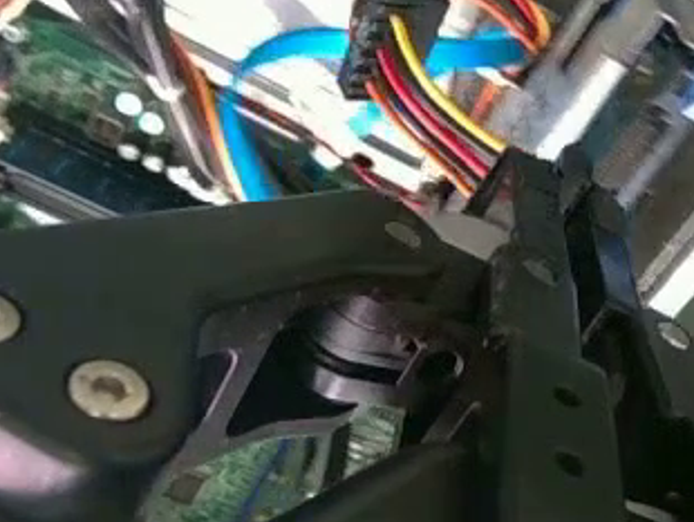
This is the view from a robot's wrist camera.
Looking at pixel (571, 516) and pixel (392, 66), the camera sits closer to pixel (571, 516).
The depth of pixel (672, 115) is 161 mm.
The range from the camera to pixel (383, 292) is 106 mm.
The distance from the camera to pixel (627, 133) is 169 mm.
